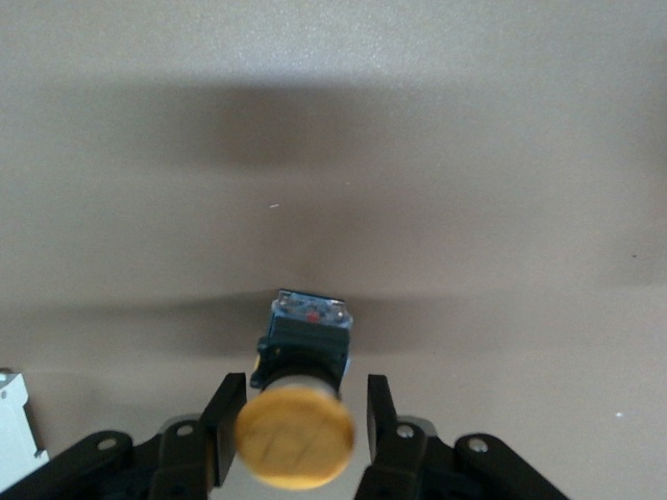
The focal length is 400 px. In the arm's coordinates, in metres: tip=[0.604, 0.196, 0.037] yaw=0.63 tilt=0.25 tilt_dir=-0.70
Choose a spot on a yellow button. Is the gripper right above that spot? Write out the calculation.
Yellow button: pixel (296, 427)
Going straight down, the gripper lands at: (309, 398)
Error right in the image ≈ -0.003 m
Error up in the image ≈ 0.021 m, after correcting for the viewing angle (in raw pixels, the point is below the landing spot)
Image right, in the arm's axes = (cos(yaw), sin(yaw)) = (cos(0.63), sin(0.63)) = (0.808, 0.589)
Image up, in the arm's axes = (-sin(yaw), cos(yaw)) = (-0.589, 0.808)
Move = error right × image right + error up × image up = -0.003 × (0.808, 0.589) + 0.021 × (-0.589, 0.808) = (-0.015, 0.015) m
New position = tip + move = (0.604, 0.196) + (-0.015, 0.015) = (0.589, 0.211) m
Distance to move = √((-0.015)² + 0.015²) = 0.021 m
Lined up (within 0.02 m)? 0.021 ≥ 0.02, so no
